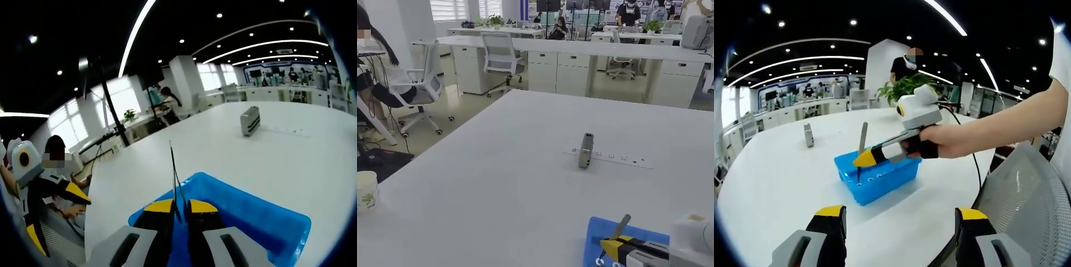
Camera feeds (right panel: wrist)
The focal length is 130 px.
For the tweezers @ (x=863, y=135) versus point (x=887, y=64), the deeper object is point (x=887, y=64).
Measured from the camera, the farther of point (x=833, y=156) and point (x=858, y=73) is point (x=858, y=73).
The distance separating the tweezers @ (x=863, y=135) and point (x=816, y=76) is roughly 5.6 metres.
